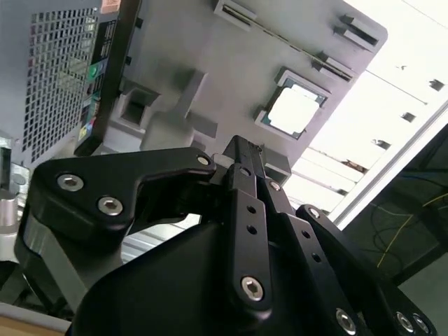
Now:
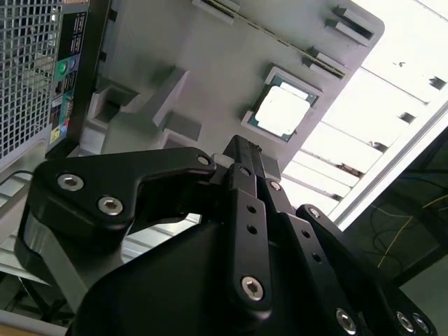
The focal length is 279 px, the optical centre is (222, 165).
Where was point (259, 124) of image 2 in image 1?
[271, 123]
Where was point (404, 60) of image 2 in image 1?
[406, 63]
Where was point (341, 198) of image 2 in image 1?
[346, 193]
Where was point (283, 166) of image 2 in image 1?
[292, 163]
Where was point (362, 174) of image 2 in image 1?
[366, 170]
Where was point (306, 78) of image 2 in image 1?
[316, 81]
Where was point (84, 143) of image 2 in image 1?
[107, 141]
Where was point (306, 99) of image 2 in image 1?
[315, 100]
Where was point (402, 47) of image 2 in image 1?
[404, 52]
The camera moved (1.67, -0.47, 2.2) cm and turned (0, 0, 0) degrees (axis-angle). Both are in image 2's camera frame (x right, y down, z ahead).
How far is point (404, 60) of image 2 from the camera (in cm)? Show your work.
Match in image 1: (406, 63)
Lens distortion: small
Without the rotation = (406, 63) rotated by (0, 0, 0) degrees = (406, 63)
Disparity in y = 63 − 60 = 3 px, too small to triangulate
Depth by eye ≈ 25.9 cm
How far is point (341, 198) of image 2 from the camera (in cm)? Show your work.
Match in image 1: (346, 193)
Lens distortion: small
Without the rotation = (346, 193) rotated by (0, 0, 0) degrees = (346, 193)
Disparity in x = 346 − 341 = 5 px, too small to triangulate
Depth by eye ≈ 35.1 cm
